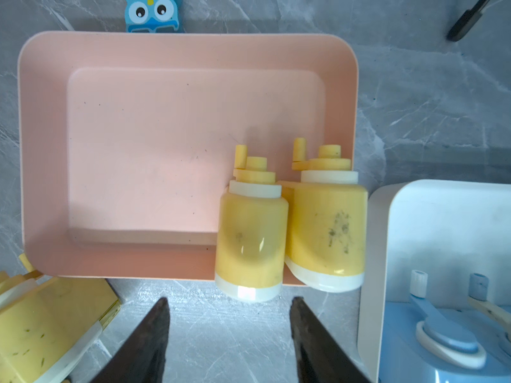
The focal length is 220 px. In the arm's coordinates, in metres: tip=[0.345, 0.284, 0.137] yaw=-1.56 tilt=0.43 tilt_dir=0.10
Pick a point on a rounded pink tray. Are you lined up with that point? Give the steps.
Rounded pink tray: at (42, 149)
Where the gripper would land: (234, 273)
Offset right in the picture: about -0.173 m
Offset up in the picture: about 0.077 m
Picture right, in the arm's axes = (cos(yaw), sin(yaw)) = (cos(-1.56), sin(-1.56)) = (0.011, -1.000)
Picture up, in the arm's axes = (-sin(yaw), cos(yaw)) = (1.000, 0.011)
Move = offset right * picture right + offset up * picture up = -0.173 * (0.011, -1.000) + 0.077 * (1.000, 0.011) = (0.075, 0.174) m
New position = tip + move = (0.345, 0.284) + (0.075, 0.174) = (0.420, 0.458) m
Distance to move = sqrt(0.075^2 + 0.174^2) = 0.189 m
Lined up (within 0.02 m)? 0.189 >= 0.02, so no
